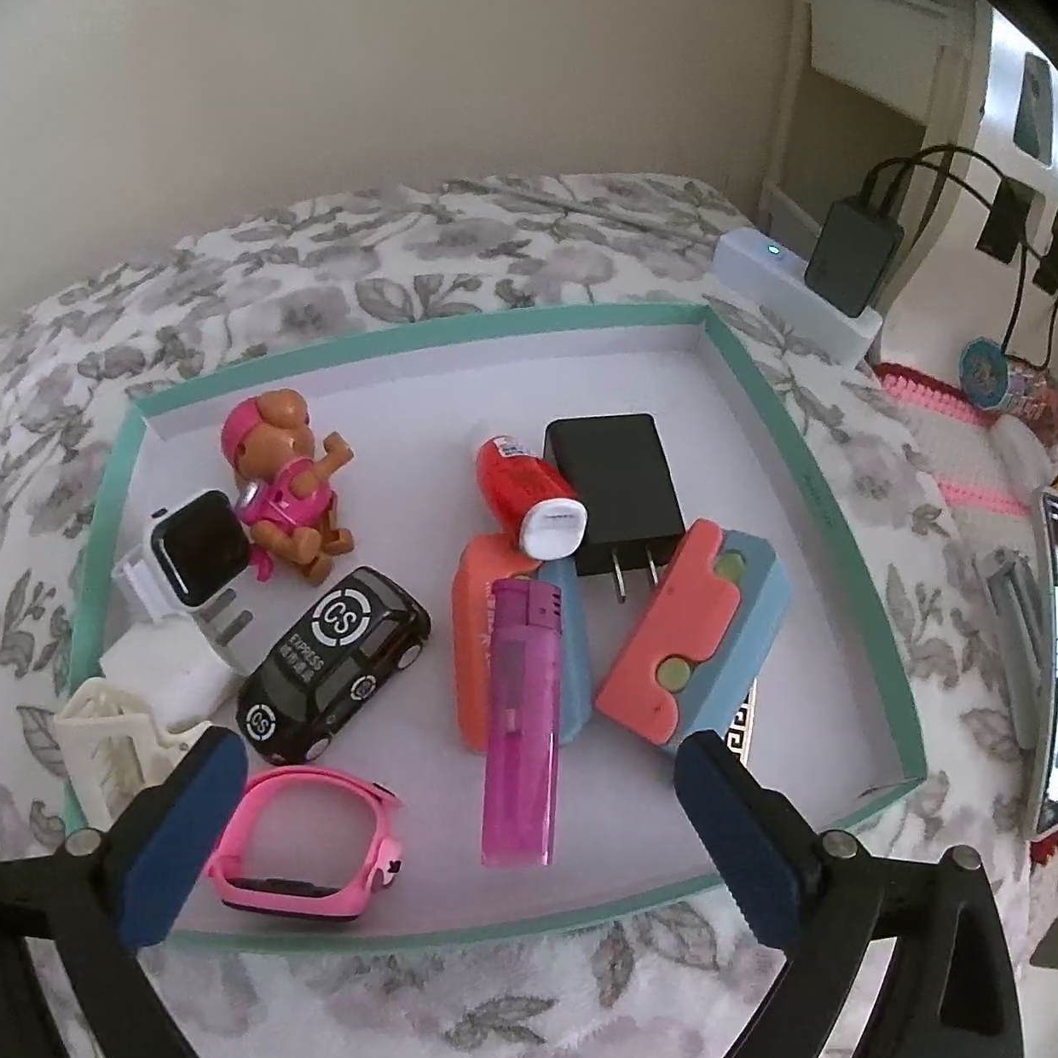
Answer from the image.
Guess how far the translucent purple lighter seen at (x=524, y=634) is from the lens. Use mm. approx. 143 mm
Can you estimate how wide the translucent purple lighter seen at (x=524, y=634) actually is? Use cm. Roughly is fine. approx. 2 cm
